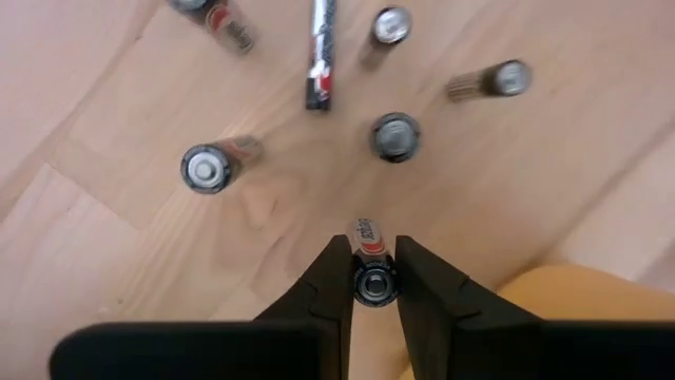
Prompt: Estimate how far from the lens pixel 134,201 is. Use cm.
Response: 14.0 cm

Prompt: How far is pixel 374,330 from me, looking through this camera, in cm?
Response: 15.9 cm

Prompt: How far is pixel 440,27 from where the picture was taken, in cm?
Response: 13.4 cm

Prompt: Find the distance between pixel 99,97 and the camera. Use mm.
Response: 131 mm

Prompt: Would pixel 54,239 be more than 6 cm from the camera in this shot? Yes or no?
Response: Yes

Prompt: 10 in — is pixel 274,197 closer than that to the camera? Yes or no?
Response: Yes

